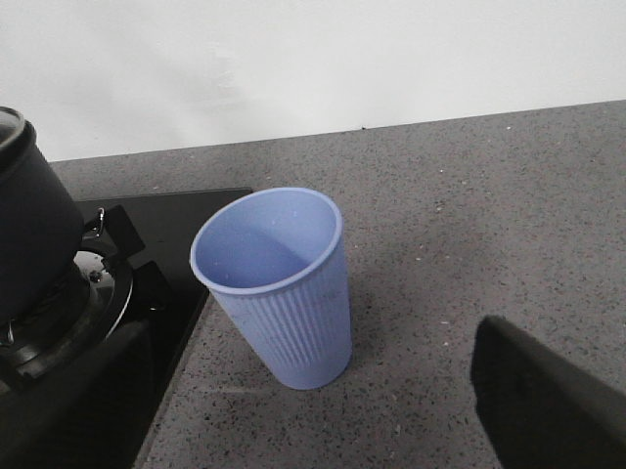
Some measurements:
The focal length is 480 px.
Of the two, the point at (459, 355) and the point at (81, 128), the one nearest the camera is the point at (459, 355).
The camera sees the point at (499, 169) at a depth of 42 cm.
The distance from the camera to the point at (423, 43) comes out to 46 cm.
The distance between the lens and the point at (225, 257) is 28 cm.
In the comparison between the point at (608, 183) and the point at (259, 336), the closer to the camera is the point at (259, 336).
